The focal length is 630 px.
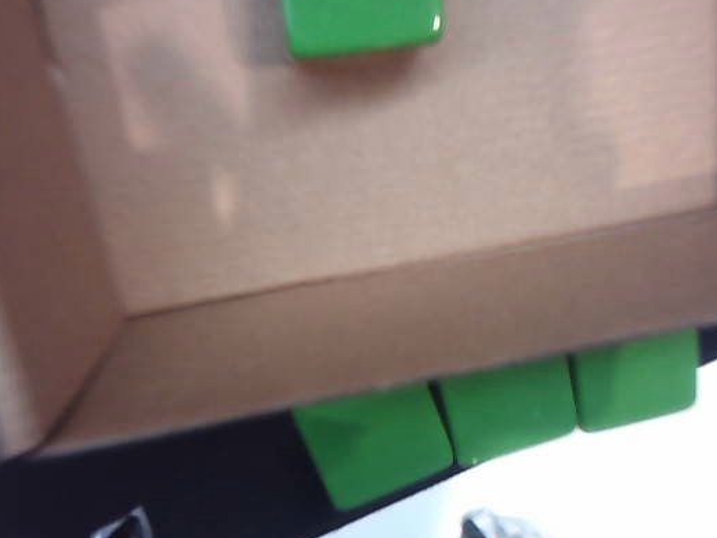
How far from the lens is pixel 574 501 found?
200 millimetres

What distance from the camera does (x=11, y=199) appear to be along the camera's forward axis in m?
0.115

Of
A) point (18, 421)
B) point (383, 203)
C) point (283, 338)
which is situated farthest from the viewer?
point (383, 203)

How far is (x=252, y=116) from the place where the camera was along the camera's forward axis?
156 mm

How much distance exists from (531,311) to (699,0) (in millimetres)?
96

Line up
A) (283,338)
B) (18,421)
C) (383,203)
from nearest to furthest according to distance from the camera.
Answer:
(18,421)
(283,338)
(383,203)

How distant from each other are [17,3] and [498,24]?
0.358 feet

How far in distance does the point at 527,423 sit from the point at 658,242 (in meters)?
0.060

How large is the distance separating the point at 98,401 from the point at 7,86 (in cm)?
6.3

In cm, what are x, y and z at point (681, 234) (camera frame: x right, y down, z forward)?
(8.8, -0.9, 17.1)

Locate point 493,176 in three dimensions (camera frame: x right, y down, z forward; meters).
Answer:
(0.036, -0.025, 0.168)

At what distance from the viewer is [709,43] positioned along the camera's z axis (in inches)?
6.65

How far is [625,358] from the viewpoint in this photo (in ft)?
0.526

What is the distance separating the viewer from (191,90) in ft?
0.500

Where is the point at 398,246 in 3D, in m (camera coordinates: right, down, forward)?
(0.011, -0.006, 0.168)

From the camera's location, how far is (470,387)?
156 millimetres

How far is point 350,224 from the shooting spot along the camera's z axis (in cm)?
16.5

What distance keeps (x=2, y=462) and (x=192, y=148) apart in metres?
0.095

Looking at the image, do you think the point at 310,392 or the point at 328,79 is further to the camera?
the point at 328,79

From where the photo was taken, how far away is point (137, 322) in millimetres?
159

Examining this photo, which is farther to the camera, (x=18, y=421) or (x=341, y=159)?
(x=341, y=159)

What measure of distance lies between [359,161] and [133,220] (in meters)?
0.058

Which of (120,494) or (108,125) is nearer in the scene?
(108,125)
